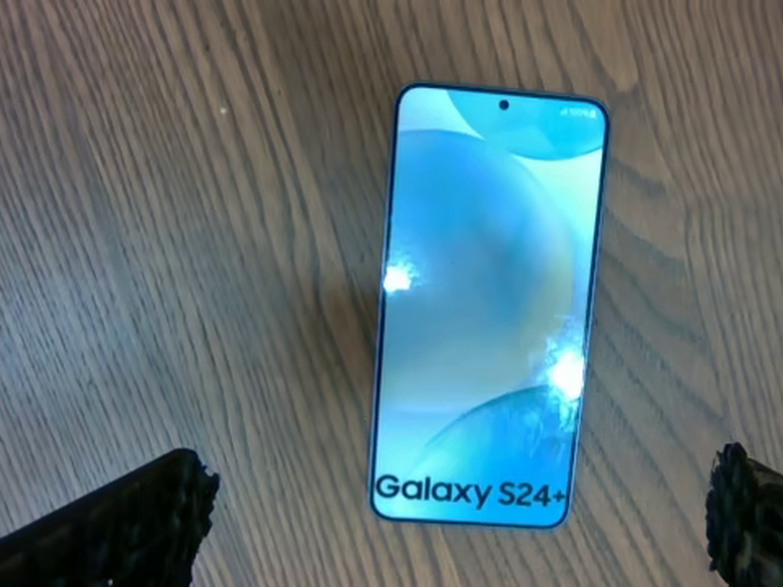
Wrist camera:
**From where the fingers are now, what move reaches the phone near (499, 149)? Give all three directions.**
Right: 12 millimetres, up: 37 millimetres, forward: 116 millimetres

